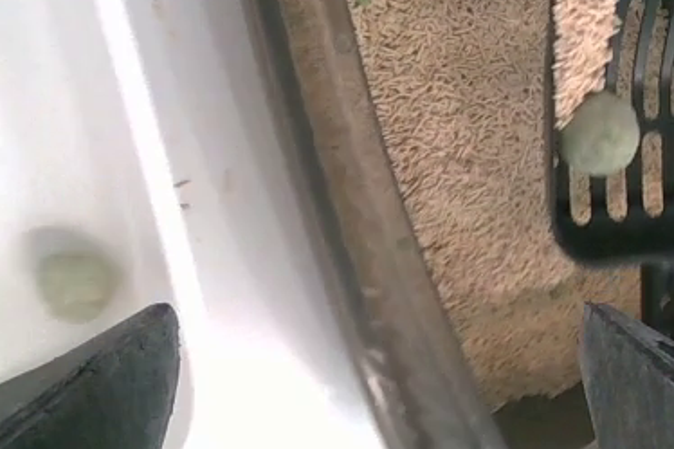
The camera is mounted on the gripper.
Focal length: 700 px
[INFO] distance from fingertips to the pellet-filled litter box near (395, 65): 21cm
